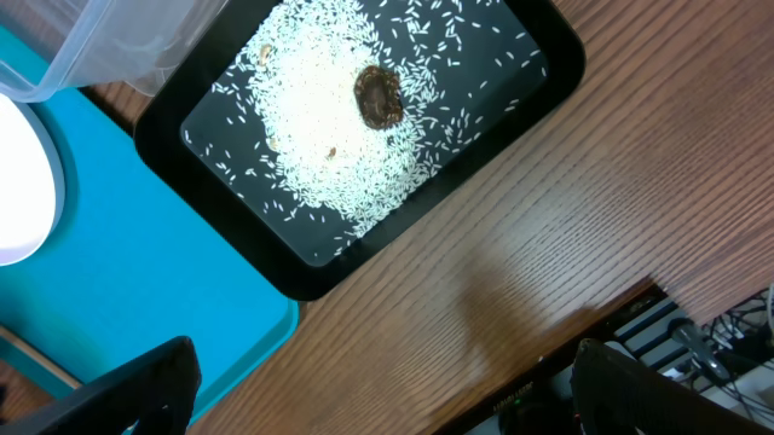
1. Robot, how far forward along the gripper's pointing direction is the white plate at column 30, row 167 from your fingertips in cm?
24.8 cm ahead.
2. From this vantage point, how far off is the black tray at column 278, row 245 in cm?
Depth: 33.9 cm.
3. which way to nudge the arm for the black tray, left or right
Left.
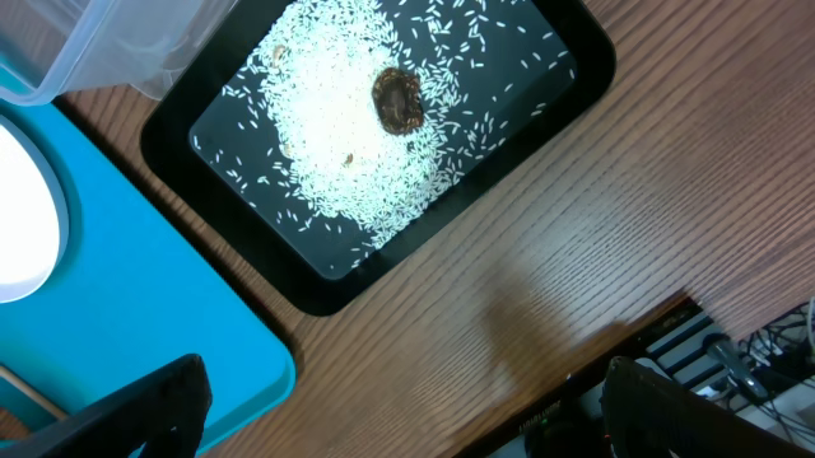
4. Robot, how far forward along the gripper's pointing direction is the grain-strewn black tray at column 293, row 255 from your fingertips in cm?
22.7 cm ahead.
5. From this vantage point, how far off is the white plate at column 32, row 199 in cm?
Depth: 34.2 cm.
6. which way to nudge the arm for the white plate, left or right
Left.
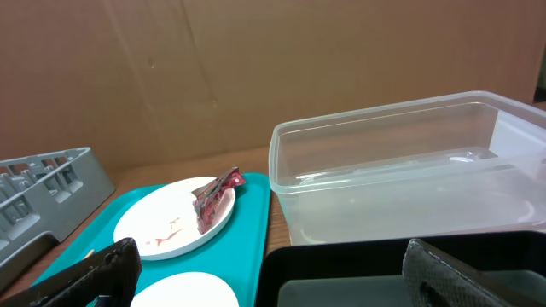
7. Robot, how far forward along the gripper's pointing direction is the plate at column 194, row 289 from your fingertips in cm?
11.7 cm ahead.
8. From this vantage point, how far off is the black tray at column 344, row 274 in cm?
Depth: 28.9 cm.
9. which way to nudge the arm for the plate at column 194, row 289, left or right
Left.
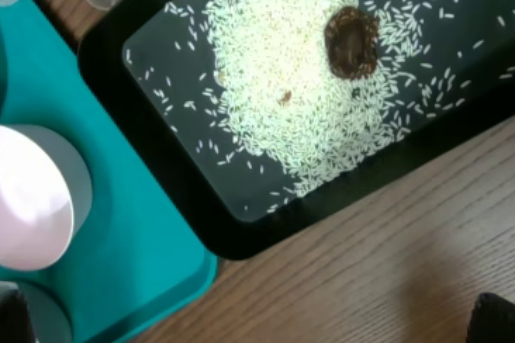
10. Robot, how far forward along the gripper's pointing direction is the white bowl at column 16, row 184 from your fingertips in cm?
26.6 cm ahead.
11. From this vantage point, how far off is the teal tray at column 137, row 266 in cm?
Depth: 39.1 cm.
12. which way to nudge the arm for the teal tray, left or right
Left.
